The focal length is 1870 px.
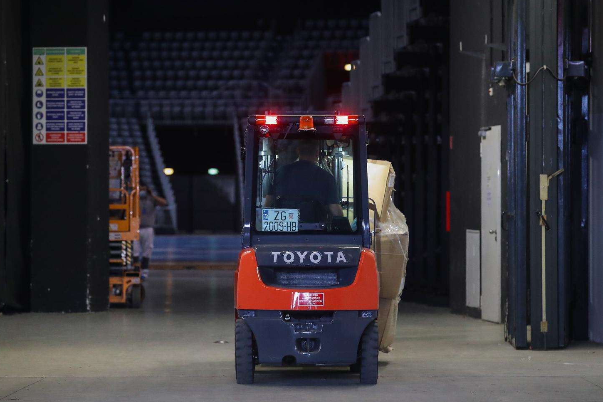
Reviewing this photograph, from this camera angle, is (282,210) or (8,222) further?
(8,222)

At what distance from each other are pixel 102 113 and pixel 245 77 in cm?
4633

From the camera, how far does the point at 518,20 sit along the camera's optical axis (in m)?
17.2

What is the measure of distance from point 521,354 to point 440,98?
402 inches

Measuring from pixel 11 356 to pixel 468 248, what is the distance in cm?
751

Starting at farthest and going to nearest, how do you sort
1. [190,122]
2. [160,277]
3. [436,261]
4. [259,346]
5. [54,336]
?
[190,122] → [160,277] → [436,261] → [54,336] → [259,346]

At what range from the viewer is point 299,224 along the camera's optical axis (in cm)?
1384

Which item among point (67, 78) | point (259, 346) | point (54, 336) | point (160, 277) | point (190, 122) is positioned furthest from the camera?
point (190, 122)

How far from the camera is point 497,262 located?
68.8ft

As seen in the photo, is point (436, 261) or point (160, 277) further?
point (160, 277)

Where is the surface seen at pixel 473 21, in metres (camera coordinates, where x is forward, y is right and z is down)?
(22.34, 2.06, -2.14)

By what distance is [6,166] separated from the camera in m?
23.2

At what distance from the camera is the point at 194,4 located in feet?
243

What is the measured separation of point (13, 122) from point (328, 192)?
10278 millimetres

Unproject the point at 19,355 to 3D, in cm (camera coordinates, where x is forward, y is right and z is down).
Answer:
(1689, -255, 140)

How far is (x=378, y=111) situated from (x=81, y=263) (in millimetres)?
8169

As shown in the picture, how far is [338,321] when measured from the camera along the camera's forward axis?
43.9 ft

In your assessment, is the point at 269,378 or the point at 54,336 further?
the point at 54,336

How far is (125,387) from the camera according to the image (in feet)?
45.3

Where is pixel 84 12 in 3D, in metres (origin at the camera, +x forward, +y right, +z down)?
(23.16, -2.69, -2.34)

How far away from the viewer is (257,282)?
527 inches

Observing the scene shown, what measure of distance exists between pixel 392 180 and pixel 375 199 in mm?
308

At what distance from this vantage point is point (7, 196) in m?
23.2
